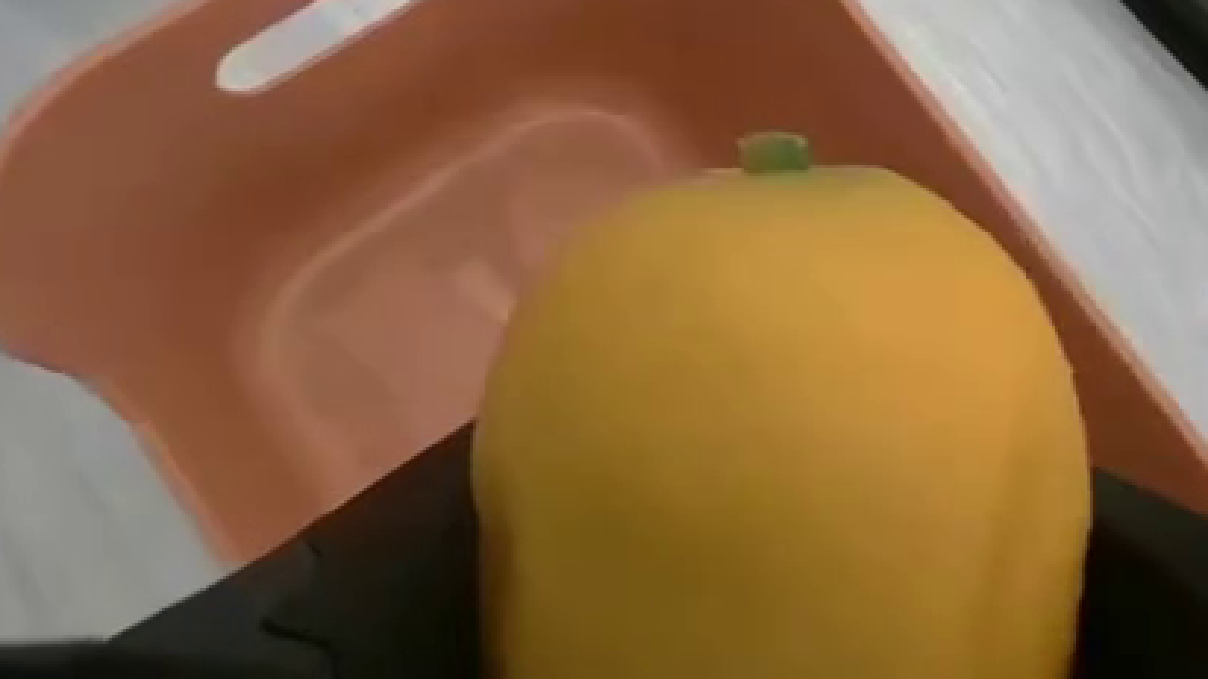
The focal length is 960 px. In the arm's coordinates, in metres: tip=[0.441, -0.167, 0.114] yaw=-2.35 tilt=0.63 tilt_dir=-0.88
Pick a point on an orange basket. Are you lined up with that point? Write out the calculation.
Orange basket: pixel (177, 204)
Going straight down, the gripper lands at: (773, 461)
Error right in the image ~ -0.100 m
Error up in the image ~ 0.052 m
Image right, in the arm's axes = (cos(yaw), sin(yaw)) = (cos(-2.35), sin(-2.35)) = (-0.703, -0.711)
Image up, in the arm's axes = (-sin(yaw), cos(yaw)) = (0.711, -0.703)
Move = error right * image right + error up * image up = -0.100 * (-0.703, -0.711) + 0.052 * (0.711, -0.703) = (0.107, 0.035) m
Goal = tip + move = (0.441, -0.167) + (0.107, 0.035) = (0.548, -0.132) m
Length of the move = sqrt(0.107**2 + 0.035**2) = 0.113 m
Lined up (within 0.02 m)? 0.113 >= 0.02, so no
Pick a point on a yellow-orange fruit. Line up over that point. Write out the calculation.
Yellow-orange fruit: pixel (777, 495)
Going straight down, the gripper lands at: (773, 461)
Error right in the image ~ -0.006 m
Error up in the image ~ -0.006 m
Image right, in the arm's axes = (cos(yaw), sin(yaw)) = (cos(-2.35), sin(-2.35)) = (-0.703, -0.711)
Image up, in the arm's axes = (-sin(yaw), cos(yaw)) = (0.711, -0.703)
Move = error right * image right + error up * image up = -0.006 * (-0.703, -0.711) + (-0.006) * (0.711, -0.703) = (0.000, 0.008) m
Goal = tip + move = (0.441, -0.167) + (0.000, 0.008) = (0.441, -0.159) m
Length of the move = sqrt(0.000**2 + 0.008**2) = 0.008 m
Lined up before moving (within 0.02 m)? 0.008 < 0.02, so yes
